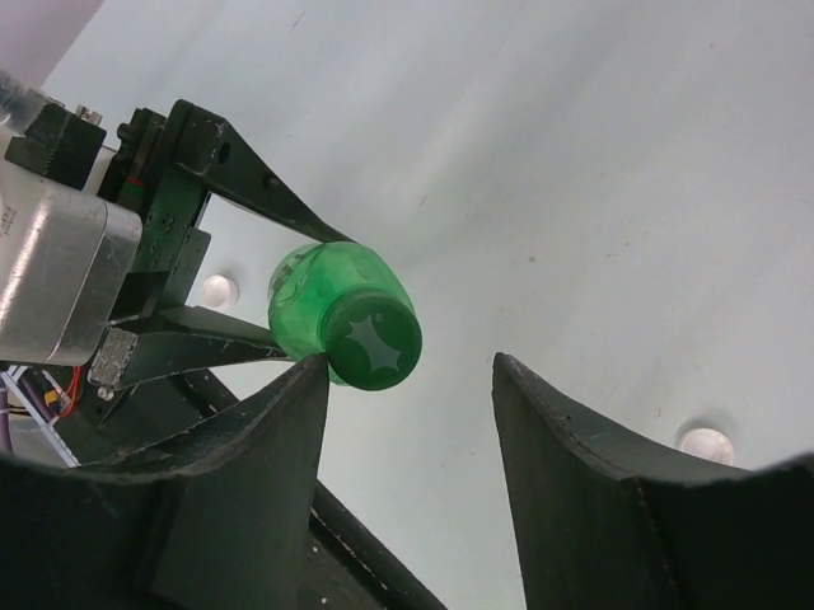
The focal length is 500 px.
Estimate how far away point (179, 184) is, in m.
0.18
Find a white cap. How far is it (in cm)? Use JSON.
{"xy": [221, 292], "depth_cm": 45.3}
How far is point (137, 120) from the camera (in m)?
0.17
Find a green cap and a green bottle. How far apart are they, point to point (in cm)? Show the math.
Green cap: pixel (372, 333), depth ~ 14.9 cm
Green bottle: pixel (337, 301), depth ~ 15.6 cm
Offset in the image plane ~ 1.5 cm
Depth offset = 15.6 - 14.9 = 0.7 cm
Distance = sqrt(offset in the image plane**2 + depth offset**2) = sqrt(1.5**2 + 0.7**2) = 1.7 cm
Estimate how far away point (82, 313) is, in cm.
12.1
